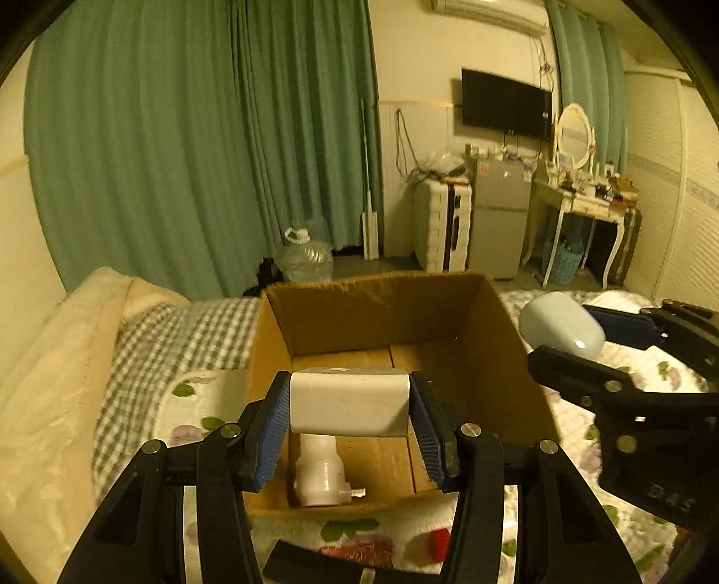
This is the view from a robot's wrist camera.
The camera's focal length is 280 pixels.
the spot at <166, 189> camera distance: 0.74 m.
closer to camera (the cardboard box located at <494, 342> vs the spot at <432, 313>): The cardboard box located at <494, 342>.
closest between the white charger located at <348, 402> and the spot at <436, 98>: The white charger located at <348, 402>.
